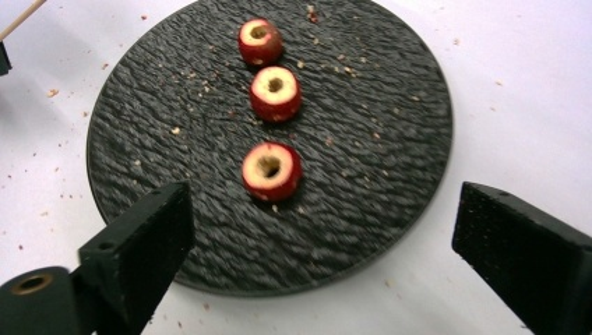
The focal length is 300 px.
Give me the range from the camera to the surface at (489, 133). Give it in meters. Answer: 0.181 meters
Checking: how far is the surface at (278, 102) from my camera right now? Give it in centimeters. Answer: 16.8 centimeters
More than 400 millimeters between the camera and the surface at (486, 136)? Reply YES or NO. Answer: NO
